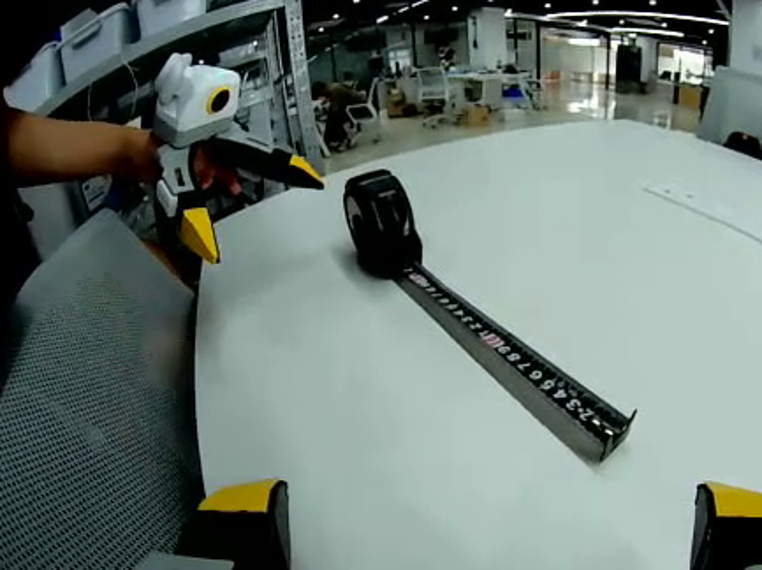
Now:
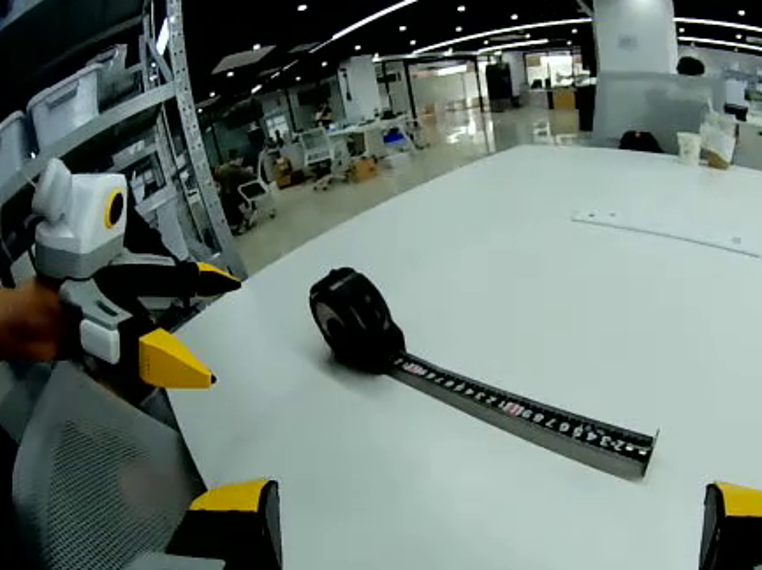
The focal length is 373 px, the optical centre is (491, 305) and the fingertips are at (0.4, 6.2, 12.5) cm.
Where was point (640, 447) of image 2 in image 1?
[608, 426]
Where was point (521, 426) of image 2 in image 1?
[494, 361]
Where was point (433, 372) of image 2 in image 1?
[435, 286]
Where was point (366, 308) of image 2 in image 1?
[386, 206]
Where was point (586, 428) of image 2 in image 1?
[559, 383]
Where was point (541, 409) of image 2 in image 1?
[520, 348]
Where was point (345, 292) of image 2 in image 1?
[371, 188]
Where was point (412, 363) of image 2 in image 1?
[420, 274]
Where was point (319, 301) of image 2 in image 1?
[349, 195]
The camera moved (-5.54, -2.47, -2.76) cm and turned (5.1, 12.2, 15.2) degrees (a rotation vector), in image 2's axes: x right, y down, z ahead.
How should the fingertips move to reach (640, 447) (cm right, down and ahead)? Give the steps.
Match in image 1: (608, 426)
Lens distortion: too large to triangulate
Depth ≈ 21.1 cm
Right of the camera ≈ 9.4 cm
Down from the camera ≈ 9.0 cm
Offset = (right, down, depth) - fingertips = (9.4, 9.0, 21.1) - (0.4, 6.2, 12.5) = (9.0, 2.8, 8.6) cm
Is that point where the fingertips would close? no
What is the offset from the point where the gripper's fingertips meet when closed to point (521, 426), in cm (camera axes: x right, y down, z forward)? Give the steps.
Match in image 1: (494, 361)
Lens distortion: small
With the camera's turn undone = (494, 361) rotated by (-5.1, -12.2, -15.2) degrees = (434, 404)
Disparity in x = 434 - 521 = -87 px
Pixels from centre = 434 - 491 = -57 px
Depth = (focal length × move right - pixels from centre × move ahead) / disparity = (373 × (-5.54) - (-57) × (-2.76)) / (-87) = (-2066.42 - 157.32) / (-87) = -2223.74 / (-87) = 25.6 cm
Right of the camera ≈ 2.1 cm
Down from the camera ≈ 8.7 cm
Offset = (right, down, depth) - fingertips = (2.1, 8.7, 25.6) - (0.4, 6.2, 12.5) = (1.7, 2.5, 13.1) cm
Is that point where the fingertips would close? no
